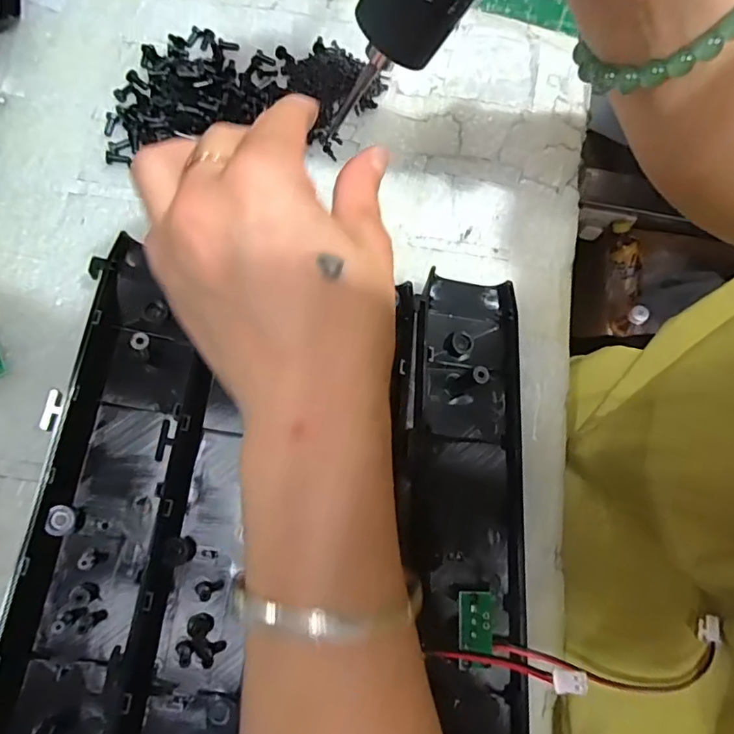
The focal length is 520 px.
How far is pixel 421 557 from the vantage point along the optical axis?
0.24 m

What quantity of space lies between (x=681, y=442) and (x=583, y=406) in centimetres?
17.5

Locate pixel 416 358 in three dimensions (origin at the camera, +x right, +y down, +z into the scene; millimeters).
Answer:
(25, -4, 258)

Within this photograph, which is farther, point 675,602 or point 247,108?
point 247,108

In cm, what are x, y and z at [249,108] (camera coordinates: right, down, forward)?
(-6.8, -15.1, 30.1)

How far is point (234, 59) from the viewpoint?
31.4 cm

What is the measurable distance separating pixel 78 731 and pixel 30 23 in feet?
1.24

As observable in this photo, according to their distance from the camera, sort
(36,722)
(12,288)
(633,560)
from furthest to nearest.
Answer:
(12,288), (633,560), (36,722)

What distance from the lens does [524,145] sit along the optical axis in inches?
12.16

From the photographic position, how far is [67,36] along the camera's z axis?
313 mm

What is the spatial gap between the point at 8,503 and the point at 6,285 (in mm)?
111

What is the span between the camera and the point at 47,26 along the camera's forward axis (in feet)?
1.02

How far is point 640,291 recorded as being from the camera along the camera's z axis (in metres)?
1.09

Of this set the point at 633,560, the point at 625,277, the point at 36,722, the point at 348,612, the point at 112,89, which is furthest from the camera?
the point at 625,277

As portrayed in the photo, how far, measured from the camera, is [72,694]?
214 millimetres

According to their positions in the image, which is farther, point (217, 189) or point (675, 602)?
point (675, 602)

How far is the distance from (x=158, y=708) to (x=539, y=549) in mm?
182

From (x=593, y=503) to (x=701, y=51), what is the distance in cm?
20.6

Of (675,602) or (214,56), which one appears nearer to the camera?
(675,602)

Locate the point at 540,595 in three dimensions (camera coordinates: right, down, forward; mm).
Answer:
(84, 110, 249)

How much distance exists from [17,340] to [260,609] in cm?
20.7

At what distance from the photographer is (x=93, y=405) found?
24.2cm

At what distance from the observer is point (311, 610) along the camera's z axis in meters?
0.14
